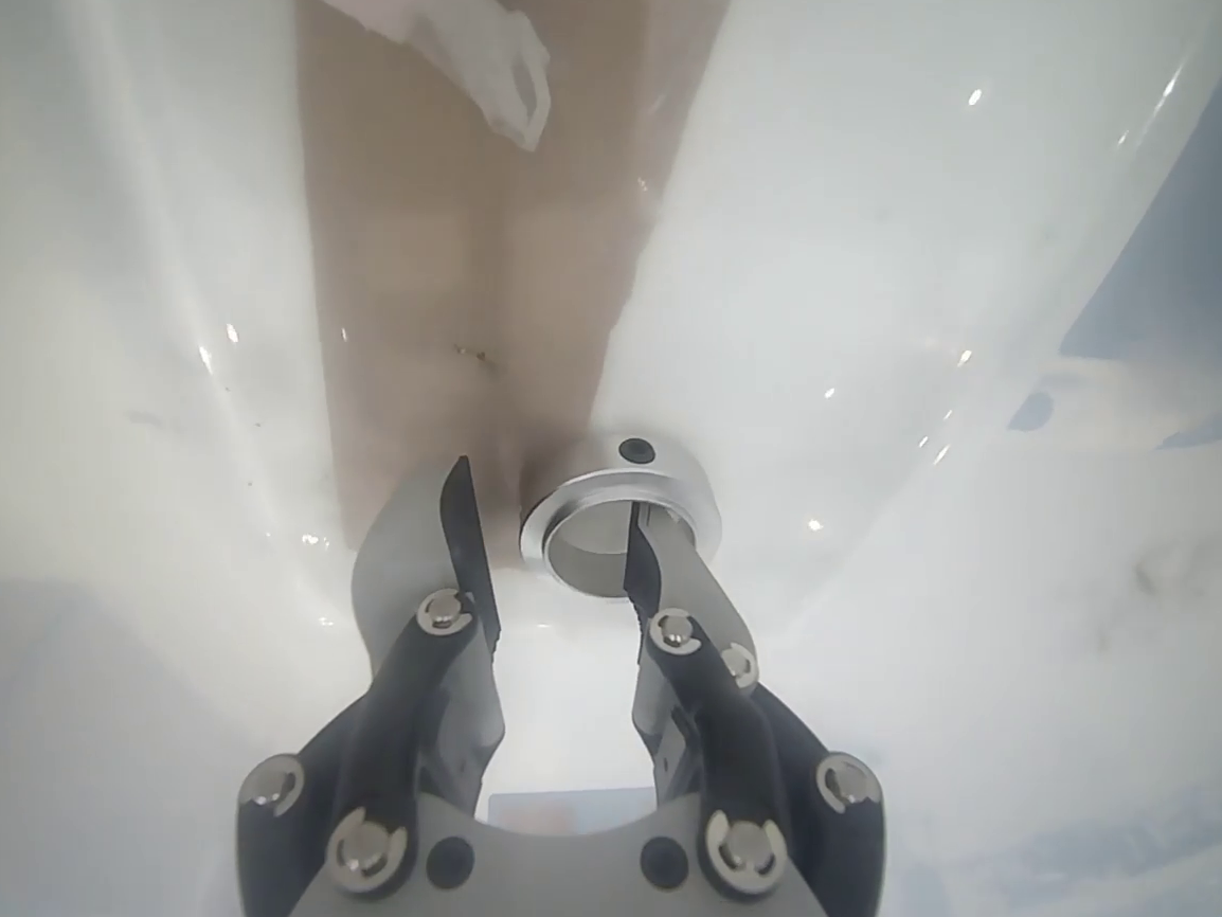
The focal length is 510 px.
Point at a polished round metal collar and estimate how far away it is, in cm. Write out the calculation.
Position in the image: (579, 493)
Edges: (522, 552), (703, 473)
Size in the image = √((703 - 522)² + (552 - 473)²) = 197 px
Real size ≈ 4.8 cm
Depth = focal length × real size / size in the image = 510 × 4.8 / 197 = 12.4 cm
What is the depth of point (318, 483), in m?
0.13
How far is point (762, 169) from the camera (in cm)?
8.4
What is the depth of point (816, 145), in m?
0.08
